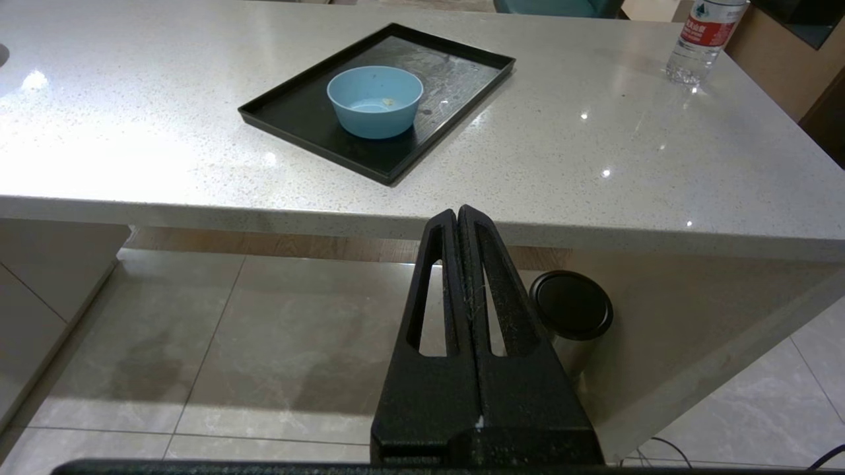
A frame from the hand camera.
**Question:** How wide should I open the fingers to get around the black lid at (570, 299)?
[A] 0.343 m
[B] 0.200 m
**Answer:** [B]

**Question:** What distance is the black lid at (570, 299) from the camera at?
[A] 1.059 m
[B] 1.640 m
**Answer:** [A]

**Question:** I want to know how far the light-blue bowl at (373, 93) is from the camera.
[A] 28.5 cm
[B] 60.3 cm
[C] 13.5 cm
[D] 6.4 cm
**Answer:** [B]

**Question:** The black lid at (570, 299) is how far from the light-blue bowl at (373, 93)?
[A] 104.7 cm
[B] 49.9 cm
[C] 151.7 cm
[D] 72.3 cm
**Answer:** [D]

